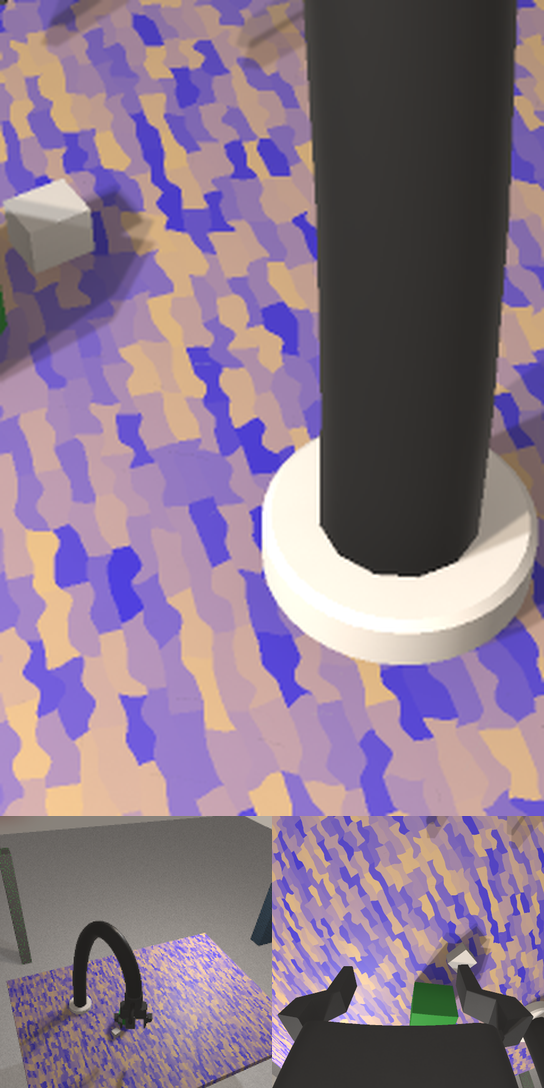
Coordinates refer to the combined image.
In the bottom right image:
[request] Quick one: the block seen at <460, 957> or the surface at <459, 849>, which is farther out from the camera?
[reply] block seen at <460, 957>
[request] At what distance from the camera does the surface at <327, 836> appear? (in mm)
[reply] 173
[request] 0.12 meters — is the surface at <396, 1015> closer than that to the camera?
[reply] no
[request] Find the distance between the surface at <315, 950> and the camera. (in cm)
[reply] 24.2
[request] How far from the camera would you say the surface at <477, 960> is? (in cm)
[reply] 23.0
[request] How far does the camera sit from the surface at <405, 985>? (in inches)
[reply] 10.1
